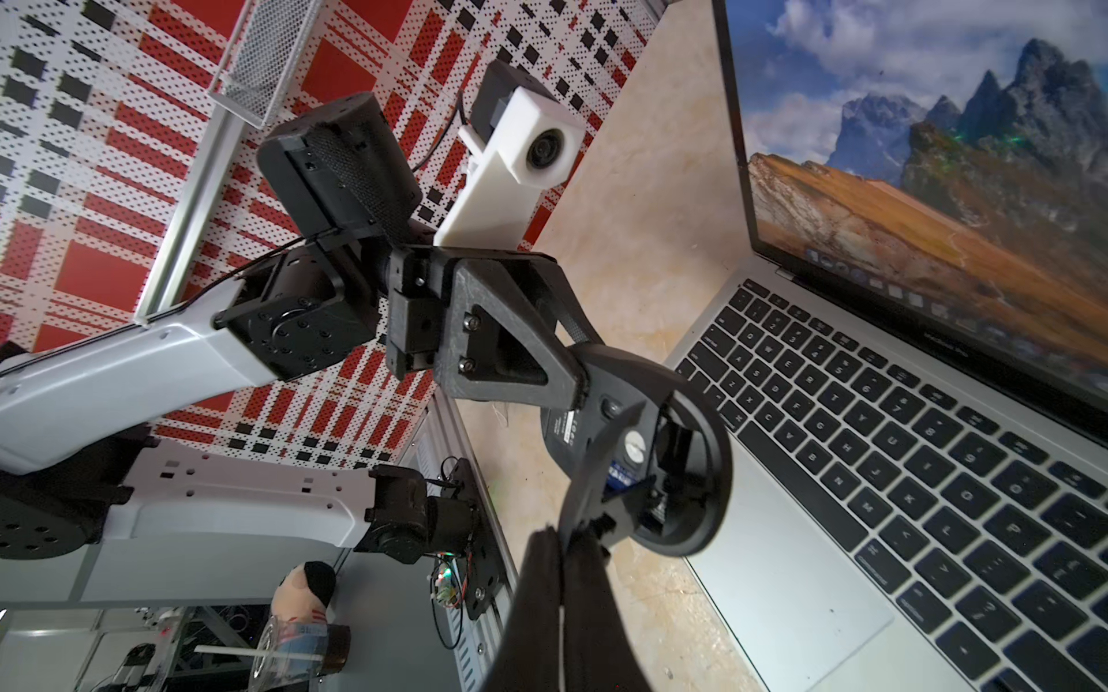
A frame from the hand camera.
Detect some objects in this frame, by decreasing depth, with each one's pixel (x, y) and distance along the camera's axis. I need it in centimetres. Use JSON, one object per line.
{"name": "clear plastic cup", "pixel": [295, 651], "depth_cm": 64.3}
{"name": "silver laptop", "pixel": [906, 368], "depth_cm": 23.8}

